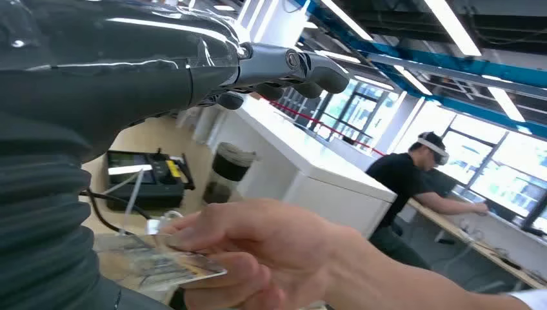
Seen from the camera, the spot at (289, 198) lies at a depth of 0.342 m.
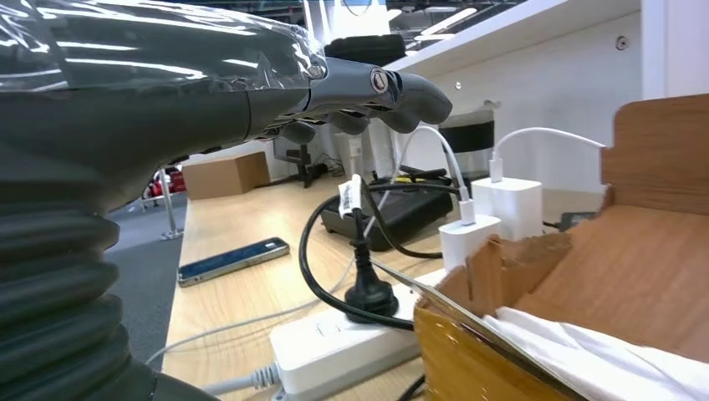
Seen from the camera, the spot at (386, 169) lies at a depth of 0.895 m.
